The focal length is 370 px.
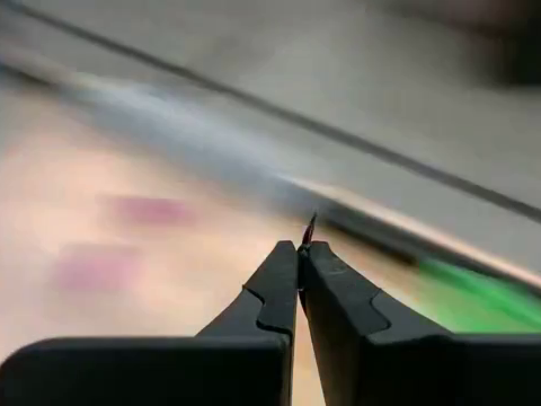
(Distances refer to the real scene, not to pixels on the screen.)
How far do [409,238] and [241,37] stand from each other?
1.013m

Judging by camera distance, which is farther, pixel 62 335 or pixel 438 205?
pixel 438 205

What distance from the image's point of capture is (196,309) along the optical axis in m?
0.233

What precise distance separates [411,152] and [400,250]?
2.693 feet

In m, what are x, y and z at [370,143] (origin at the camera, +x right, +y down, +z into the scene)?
(0.284, -0.168, 1.045)

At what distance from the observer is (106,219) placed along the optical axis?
27.7 cm

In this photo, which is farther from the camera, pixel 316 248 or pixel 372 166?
pixel 372 166

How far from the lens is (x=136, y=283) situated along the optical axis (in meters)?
0.244

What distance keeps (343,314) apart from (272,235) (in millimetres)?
202

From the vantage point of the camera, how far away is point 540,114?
2.883ft

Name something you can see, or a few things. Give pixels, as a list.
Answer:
- tiny dark trinket (309, 230)

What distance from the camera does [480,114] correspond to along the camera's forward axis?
3.017ft

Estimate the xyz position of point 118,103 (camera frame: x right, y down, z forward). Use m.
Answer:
(-0.119, -0.078, 0.288)

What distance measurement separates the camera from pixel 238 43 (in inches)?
43.57

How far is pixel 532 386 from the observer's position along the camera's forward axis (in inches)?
1.44

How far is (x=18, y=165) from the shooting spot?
0.311 m

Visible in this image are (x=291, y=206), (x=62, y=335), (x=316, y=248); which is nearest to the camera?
(x=316, y=248)

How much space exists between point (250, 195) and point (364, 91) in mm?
821
